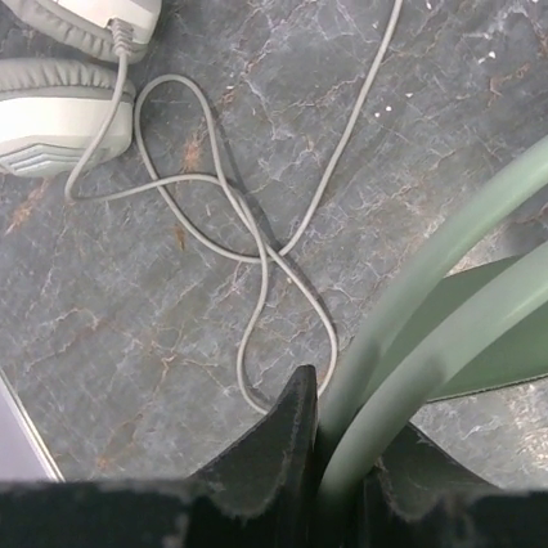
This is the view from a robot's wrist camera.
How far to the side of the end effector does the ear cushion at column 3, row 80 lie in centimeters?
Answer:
About 17.0cm to the left, I think.
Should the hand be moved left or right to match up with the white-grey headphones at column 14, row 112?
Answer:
Left.
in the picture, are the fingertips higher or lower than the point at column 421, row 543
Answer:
In the picture, the fingertips appear higher than the point at column 421, row 543.
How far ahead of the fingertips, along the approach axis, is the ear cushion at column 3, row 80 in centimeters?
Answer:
Roughly 19.0cm ahead of the tips.
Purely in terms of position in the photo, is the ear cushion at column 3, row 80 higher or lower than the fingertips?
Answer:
The ear cushion at column 3, row 80 is higher in the photo.
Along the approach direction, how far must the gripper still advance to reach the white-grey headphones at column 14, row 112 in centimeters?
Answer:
That'd be 18.0cm.
